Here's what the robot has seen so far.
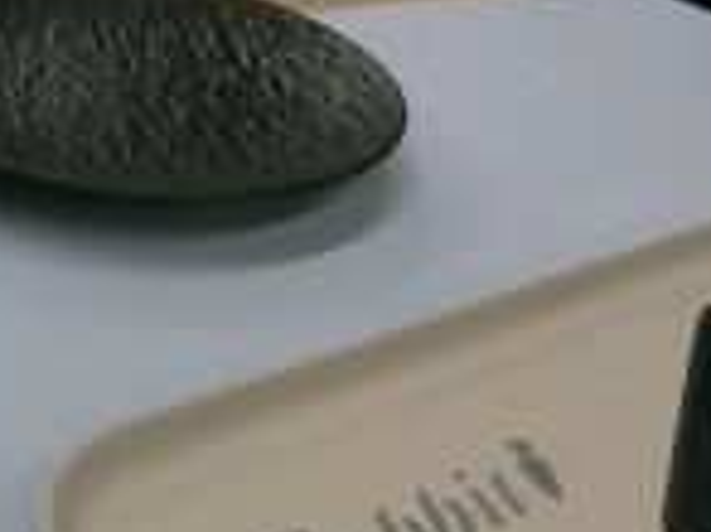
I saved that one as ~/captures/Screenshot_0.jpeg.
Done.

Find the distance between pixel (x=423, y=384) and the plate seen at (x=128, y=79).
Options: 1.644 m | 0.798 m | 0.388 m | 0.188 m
0.188 m
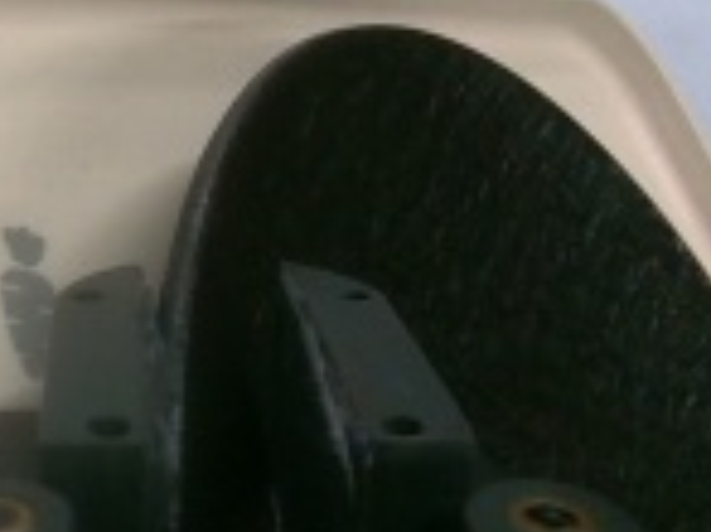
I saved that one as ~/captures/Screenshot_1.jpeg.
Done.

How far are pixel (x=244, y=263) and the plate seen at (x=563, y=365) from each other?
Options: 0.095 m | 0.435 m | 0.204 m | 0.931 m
0.095 m
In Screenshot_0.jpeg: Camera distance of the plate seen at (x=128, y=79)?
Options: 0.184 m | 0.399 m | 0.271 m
0.399 m
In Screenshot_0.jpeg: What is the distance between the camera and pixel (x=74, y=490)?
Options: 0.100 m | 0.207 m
0.207 m
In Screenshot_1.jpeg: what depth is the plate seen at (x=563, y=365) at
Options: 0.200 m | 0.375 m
0.200 m
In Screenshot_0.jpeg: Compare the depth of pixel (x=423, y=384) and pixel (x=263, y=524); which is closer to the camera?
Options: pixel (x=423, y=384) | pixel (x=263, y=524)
pixel (x=263, y=524)
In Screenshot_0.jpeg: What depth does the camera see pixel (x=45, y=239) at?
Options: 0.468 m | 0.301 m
0.301 m
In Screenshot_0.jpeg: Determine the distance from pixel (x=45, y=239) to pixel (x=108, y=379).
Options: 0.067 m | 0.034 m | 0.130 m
0.067 m
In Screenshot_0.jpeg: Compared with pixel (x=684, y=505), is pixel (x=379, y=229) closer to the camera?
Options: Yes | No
No
